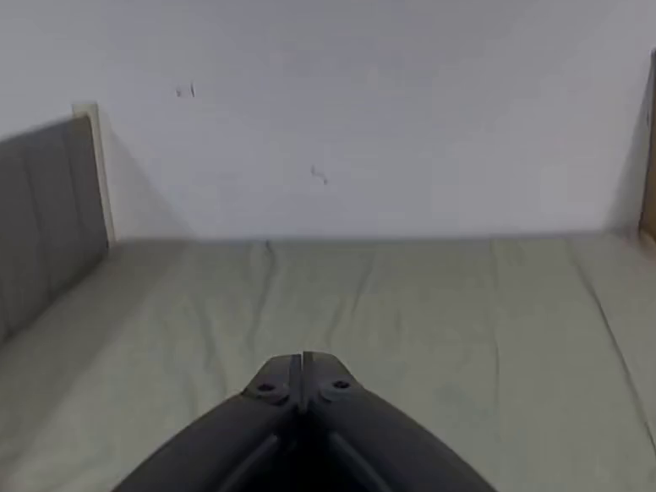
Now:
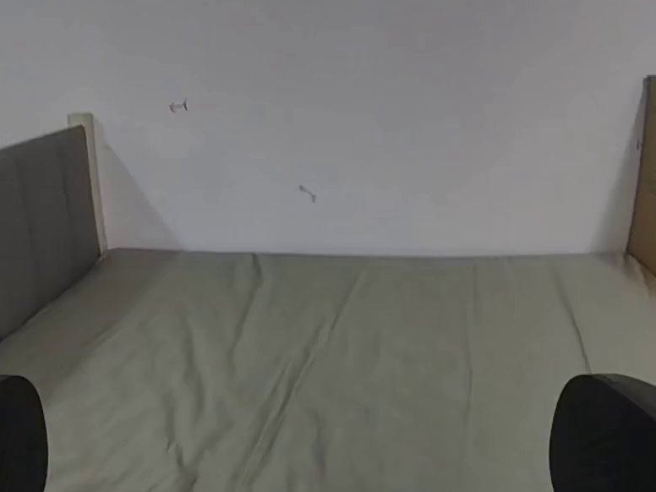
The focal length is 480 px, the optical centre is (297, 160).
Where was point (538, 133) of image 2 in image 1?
[549, 109]
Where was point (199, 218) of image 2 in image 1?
[208, 206]
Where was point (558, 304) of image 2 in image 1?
[577, 280]
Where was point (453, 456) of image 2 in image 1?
[487, 434]
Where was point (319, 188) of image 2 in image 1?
[330, 170]
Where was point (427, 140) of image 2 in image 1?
[438, 119]
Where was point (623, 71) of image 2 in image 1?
[631, 46]
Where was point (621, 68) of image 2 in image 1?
[629, 44]
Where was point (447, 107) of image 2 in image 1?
[458, 86]
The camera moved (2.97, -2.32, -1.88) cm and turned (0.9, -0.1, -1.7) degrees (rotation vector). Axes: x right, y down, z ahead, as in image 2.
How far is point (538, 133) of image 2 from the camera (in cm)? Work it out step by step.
In image 1: (549, 109)
Lens distortion: too large to triangulate
Depth ≈ 114.5 cm
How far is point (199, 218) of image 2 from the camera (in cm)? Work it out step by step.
In image 1: (208, 206)
Lens distortion: small
With the camera's turn undone = (208, 206) rotated by (-0.9, 0.1, 1.7) degrees = (207, 211)
Disparity in x = 207 − 199 = 8 px, too small to triangulate
Depth ≈ 127.4 cm
